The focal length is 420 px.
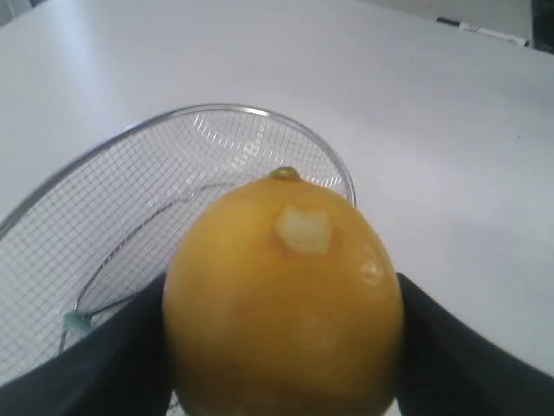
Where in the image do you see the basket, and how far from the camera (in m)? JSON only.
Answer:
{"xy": [234, 112], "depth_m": 0.388}

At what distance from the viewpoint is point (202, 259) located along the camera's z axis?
8.8 centimetres

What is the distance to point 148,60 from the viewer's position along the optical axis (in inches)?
21.02

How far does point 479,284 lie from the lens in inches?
14.06

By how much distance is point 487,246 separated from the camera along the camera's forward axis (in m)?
0.384

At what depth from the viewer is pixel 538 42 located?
2.264ft

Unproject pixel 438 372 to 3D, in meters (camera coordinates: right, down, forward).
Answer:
(0.030, 0.034, 0.079)

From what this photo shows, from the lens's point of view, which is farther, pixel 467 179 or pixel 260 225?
pixel 467 179

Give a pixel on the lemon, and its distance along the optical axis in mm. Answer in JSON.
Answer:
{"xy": [286, 295], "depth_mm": 80}

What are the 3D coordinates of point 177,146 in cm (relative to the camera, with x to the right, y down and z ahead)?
(-8.7, -3.7, 37.8)

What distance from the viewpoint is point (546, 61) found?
0.602 m

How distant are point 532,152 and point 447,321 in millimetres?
460

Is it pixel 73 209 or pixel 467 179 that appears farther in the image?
pixel 467 179

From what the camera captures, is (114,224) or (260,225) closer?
(260,225)

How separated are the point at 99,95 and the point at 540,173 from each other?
48.2 centimetres

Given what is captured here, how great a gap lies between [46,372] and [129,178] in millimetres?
298

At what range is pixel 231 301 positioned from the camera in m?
0.081

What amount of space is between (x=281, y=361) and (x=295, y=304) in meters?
0.010

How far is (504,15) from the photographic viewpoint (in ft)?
2.429
